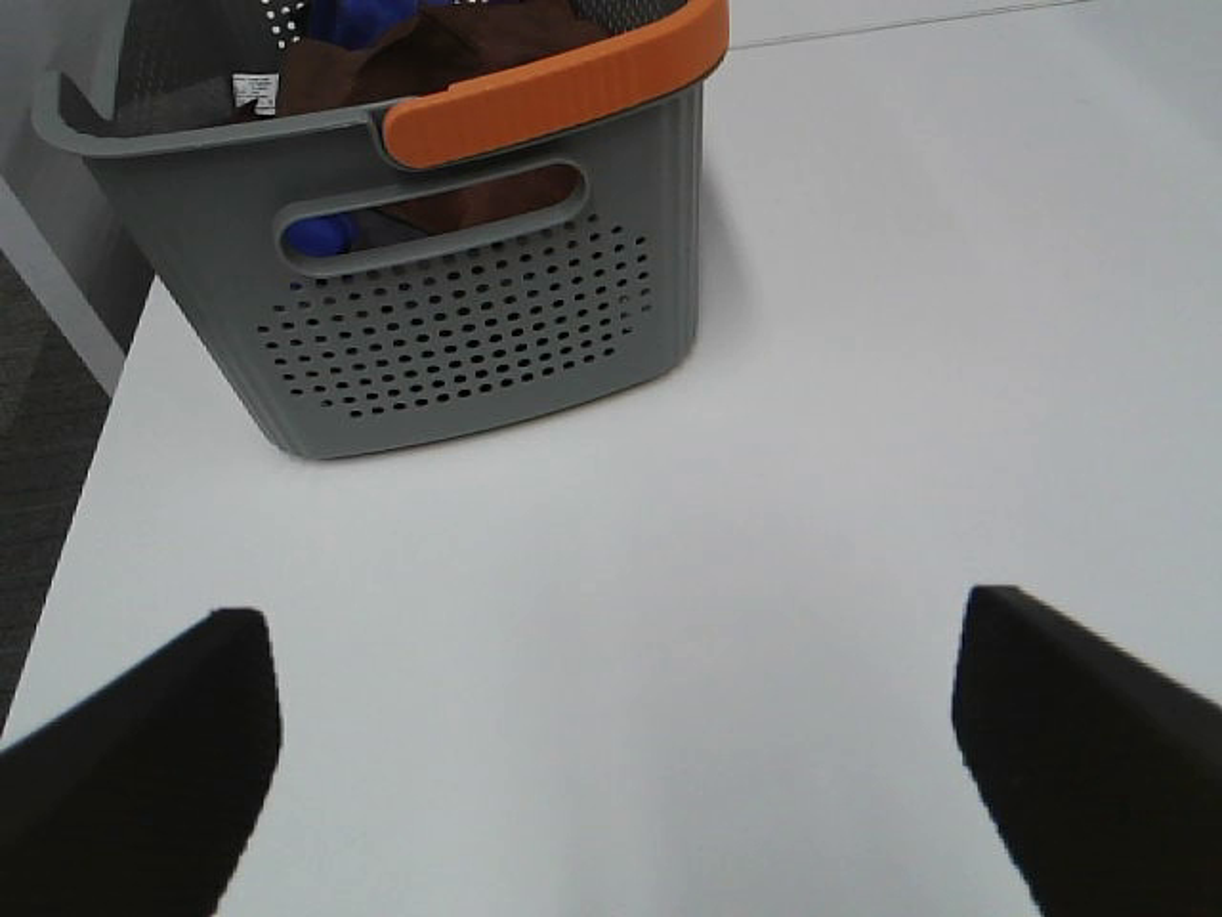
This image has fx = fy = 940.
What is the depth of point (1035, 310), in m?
0.499
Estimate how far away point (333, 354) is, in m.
0.410
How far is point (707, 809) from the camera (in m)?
0.348
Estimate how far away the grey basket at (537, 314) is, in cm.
38.2
